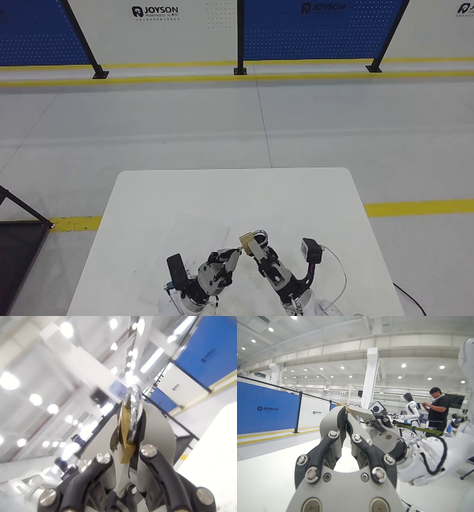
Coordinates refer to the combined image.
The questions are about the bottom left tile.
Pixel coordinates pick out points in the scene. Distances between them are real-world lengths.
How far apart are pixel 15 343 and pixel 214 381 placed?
11.525 ft

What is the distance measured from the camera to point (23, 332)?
2.219 m

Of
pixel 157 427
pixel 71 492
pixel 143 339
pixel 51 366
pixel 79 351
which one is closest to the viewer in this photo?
pixel 71 492

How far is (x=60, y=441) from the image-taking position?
569.5 centimetres

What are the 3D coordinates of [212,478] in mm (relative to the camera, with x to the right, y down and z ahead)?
(256, 177, 389)

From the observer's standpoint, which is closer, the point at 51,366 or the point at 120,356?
the point at 51,366

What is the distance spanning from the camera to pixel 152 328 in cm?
465.6

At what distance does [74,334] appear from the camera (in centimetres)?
310.3

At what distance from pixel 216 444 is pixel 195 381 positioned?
3132mm

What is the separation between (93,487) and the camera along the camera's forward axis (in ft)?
0.259

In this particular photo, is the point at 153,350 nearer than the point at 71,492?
No

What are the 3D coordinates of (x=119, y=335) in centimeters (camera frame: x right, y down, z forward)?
(0.9, -213.0, 418.5)

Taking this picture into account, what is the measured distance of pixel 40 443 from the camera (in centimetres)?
493.9

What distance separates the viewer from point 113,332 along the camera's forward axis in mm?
3952

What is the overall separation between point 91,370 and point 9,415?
2.052 metres

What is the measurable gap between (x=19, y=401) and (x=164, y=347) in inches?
166.06

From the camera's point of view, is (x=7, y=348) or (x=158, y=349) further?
(x=158, y=349)

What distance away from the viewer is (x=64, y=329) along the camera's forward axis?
2.799 m

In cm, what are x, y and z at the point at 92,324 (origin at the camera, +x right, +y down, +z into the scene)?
(-55.8, -188.5, 327.3)

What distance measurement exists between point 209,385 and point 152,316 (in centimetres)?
238.8

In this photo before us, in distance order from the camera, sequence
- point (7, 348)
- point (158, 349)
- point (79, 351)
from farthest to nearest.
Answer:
point (158, 349) → point (79, 351) → point (7, 348)

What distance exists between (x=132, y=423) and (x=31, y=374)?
354.1 cm

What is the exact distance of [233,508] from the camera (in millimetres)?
267
